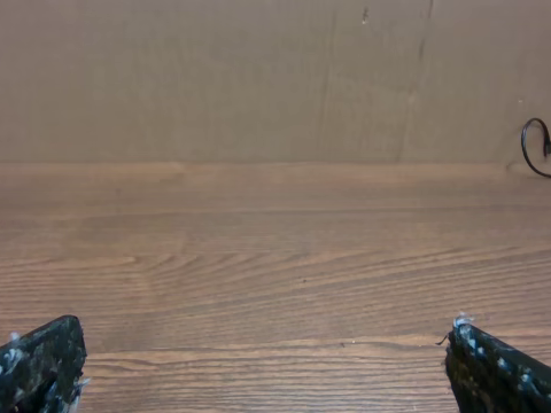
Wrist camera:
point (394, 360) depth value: 11.6 in.
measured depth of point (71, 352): 3.5 in.
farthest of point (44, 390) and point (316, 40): Point (316, 40).
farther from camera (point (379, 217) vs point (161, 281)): Point (379, 217).
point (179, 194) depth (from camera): 20.4 in.
